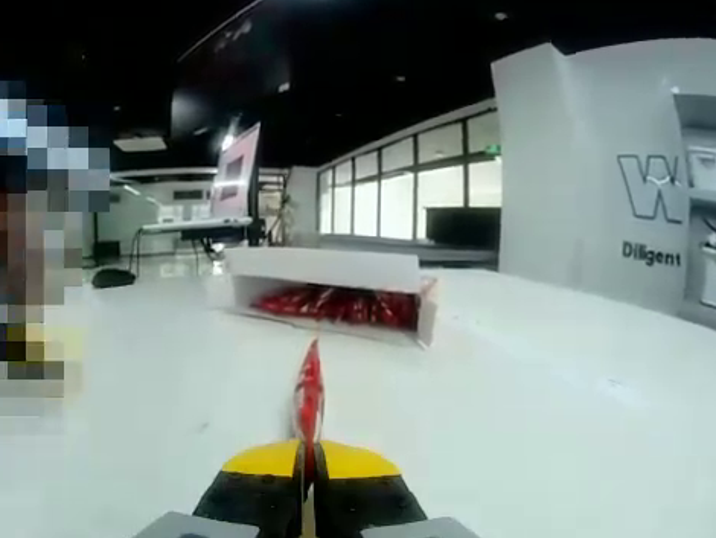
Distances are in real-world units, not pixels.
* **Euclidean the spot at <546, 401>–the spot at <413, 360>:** 12.3 centimeters
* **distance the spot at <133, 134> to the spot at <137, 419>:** 514.0 centimeters
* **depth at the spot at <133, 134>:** 361.0 centimeters
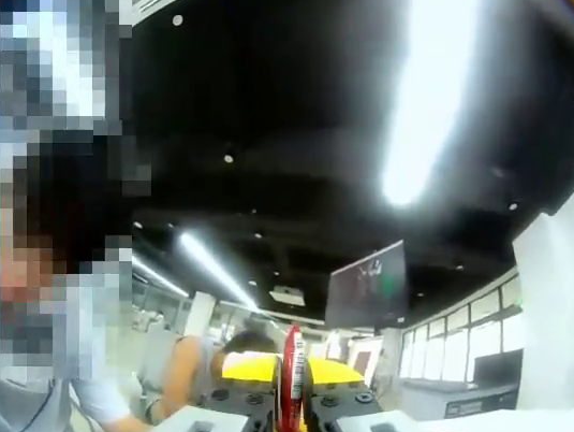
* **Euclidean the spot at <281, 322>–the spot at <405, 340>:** 358.1 centimeters
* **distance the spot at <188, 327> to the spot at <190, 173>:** 440.0 centimeters
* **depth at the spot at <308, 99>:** 166.9 centimeters
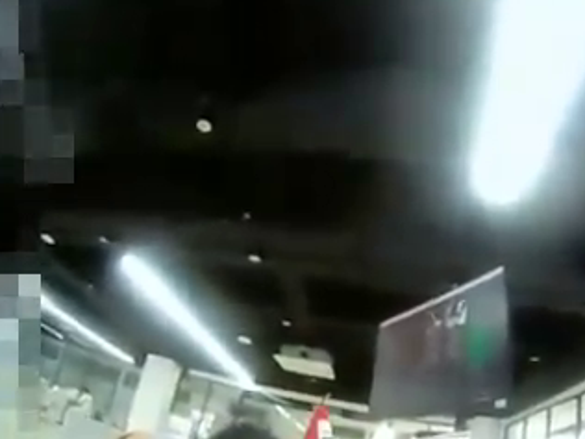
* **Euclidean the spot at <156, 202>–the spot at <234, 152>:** 96.7 centimeters
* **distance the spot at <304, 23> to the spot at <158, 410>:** 550.0 centimeters
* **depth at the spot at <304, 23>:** 171.7 centimeters
